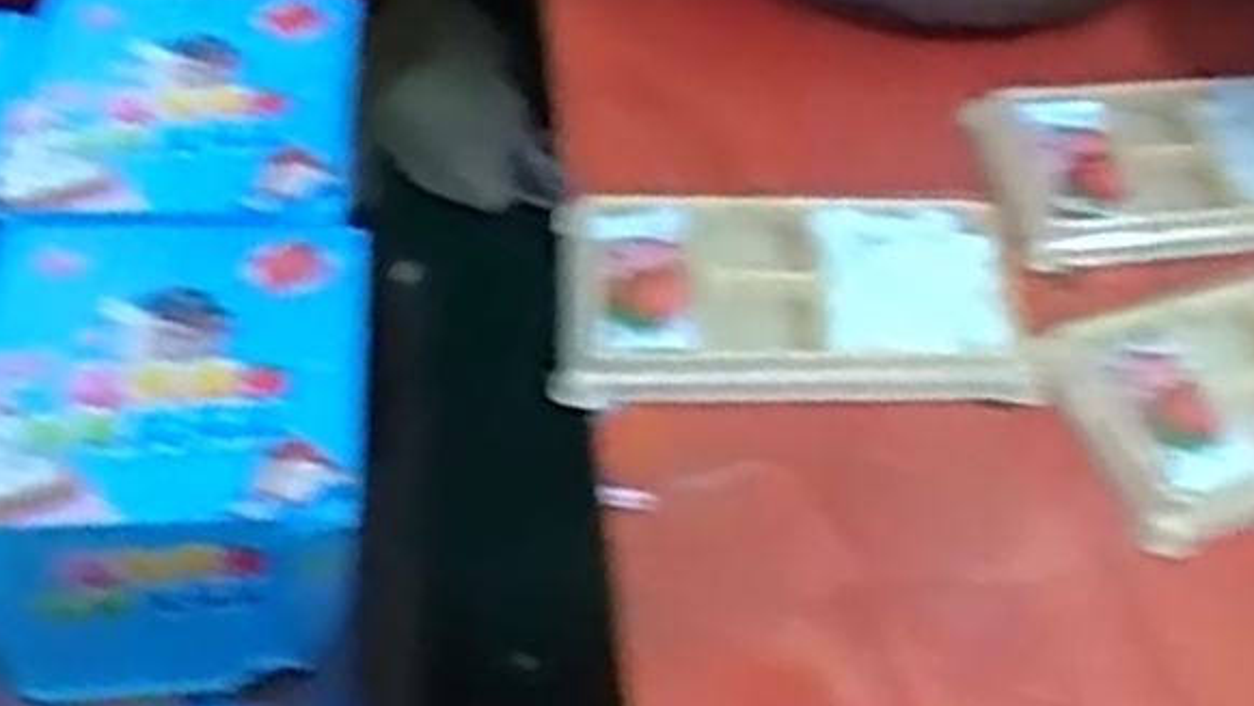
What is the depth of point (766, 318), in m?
0.487
